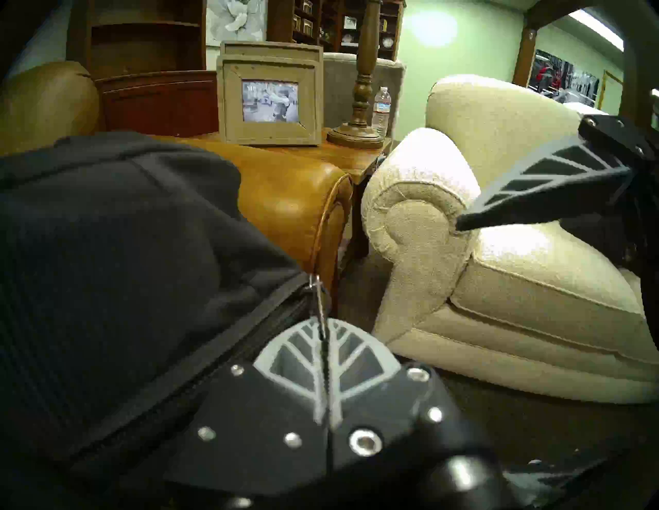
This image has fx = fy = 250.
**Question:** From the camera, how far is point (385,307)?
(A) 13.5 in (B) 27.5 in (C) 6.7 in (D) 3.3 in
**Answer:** (B) 27.5 in

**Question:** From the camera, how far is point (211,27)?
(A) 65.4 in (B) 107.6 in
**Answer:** (A) 65.4 in

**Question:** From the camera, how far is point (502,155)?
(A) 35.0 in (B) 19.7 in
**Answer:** (A) 35.0 in

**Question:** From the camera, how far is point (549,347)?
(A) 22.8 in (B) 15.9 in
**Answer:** (A) 22.8 in

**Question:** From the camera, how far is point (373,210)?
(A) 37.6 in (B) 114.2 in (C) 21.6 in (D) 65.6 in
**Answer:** (C) 21.6 in

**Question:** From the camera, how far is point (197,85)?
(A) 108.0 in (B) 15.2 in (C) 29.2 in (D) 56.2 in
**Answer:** (D) 56.2 in

